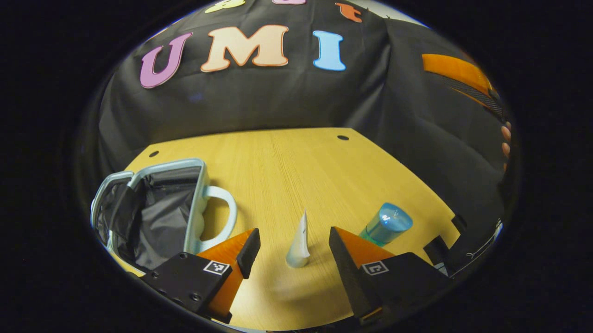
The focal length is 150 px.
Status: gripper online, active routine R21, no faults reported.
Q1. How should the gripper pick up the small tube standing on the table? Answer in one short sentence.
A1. Close the jaws gently around its sides so it isn't squashed or knocked over.

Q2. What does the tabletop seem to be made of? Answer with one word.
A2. Wood

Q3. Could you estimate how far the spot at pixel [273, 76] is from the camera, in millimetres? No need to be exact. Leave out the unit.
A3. 483

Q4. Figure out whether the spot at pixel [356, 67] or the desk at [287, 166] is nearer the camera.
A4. desk at [287, 166]

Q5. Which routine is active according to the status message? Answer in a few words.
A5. Routine R21

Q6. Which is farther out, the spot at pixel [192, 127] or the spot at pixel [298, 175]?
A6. spot at pixel [192, 127]

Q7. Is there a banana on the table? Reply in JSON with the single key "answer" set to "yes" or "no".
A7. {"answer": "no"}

